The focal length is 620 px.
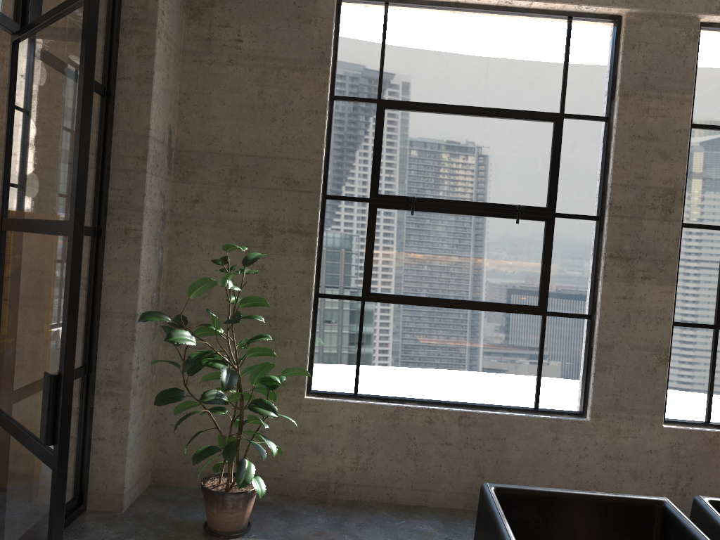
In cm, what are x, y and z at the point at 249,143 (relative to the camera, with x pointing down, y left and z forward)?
(-79, 68, 387)

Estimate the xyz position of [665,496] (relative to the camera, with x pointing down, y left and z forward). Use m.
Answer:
(1.41, -1.91, 3.90)

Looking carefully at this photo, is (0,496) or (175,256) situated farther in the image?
(175,256)

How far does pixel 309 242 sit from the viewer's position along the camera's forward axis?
3878mm

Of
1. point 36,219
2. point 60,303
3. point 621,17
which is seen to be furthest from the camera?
point 621,17

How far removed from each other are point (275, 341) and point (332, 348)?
0.36 metres

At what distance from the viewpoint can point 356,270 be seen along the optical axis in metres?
3.95

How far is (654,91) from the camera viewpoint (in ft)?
12.6

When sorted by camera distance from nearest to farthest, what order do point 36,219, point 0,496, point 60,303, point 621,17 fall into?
1. point 60,303
2. point 36,219
3. point 0,496
4. point 621,17

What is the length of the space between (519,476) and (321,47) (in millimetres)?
2939

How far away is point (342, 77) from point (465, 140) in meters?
0.88

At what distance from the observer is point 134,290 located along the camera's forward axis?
3454 millimetres

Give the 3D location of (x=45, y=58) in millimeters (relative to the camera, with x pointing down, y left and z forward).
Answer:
(-760, 1128, 2236)

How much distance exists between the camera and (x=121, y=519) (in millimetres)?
3400

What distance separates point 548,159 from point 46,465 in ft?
10.5

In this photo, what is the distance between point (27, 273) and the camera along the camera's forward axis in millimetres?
2280

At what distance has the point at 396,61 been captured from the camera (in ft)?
12.9

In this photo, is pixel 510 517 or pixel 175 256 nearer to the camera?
pixel 510 517

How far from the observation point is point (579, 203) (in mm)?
3934

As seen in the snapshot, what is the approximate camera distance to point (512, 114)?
3916 millimetres

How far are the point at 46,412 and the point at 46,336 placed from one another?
268 mm

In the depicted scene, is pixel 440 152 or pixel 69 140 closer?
pixel 69 140

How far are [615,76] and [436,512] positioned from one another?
2.92 meters
